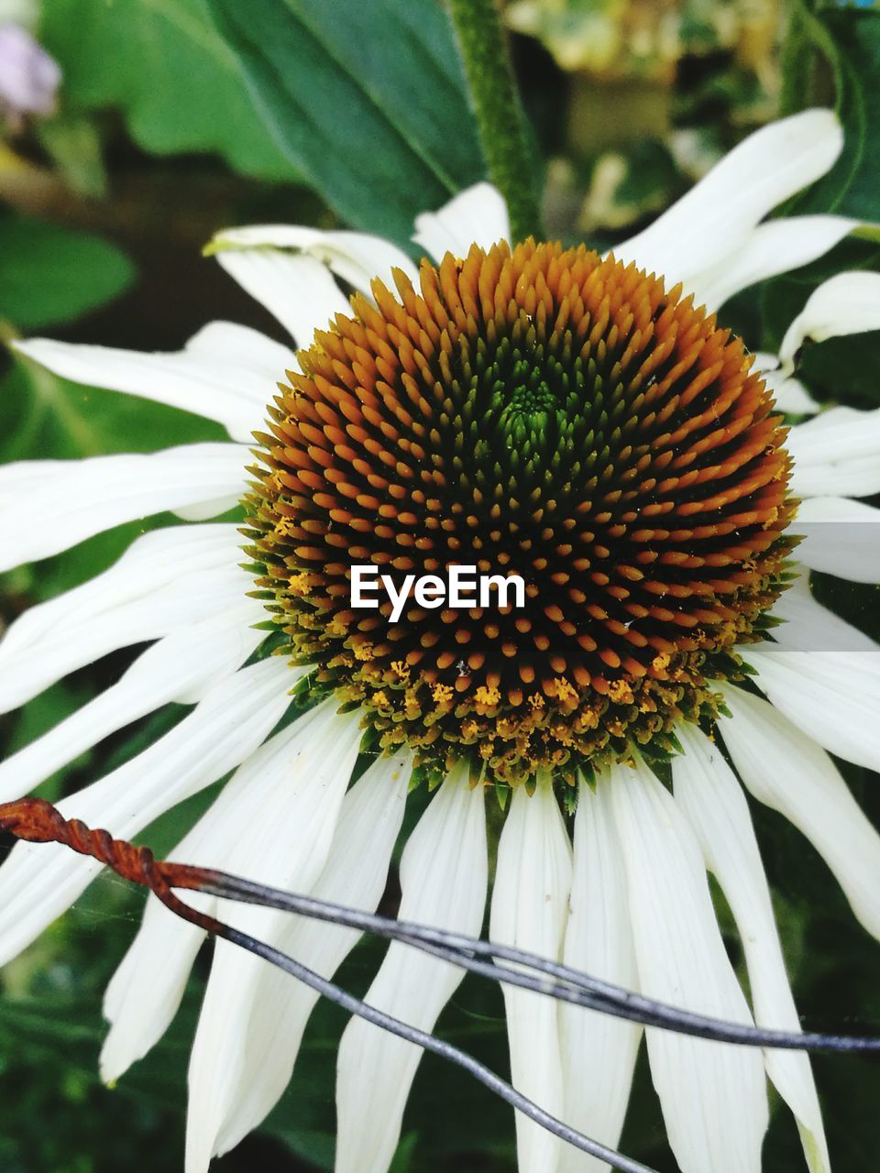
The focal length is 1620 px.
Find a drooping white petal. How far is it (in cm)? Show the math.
Pixel: (319, 942)
Edge pixels: (225, 1150), (401, 755)
Size in the image = sqrt((401 - 225)^2 + (1150 - 755)^2) = 432 px
True size ≈ 3.0 cm
Depth = focal length * true size / size in the image = 1620 * 3.0 / 432 = 11.2 cm
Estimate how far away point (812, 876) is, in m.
0.132
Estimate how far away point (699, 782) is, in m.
0.116
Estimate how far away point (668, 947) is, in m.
0.110
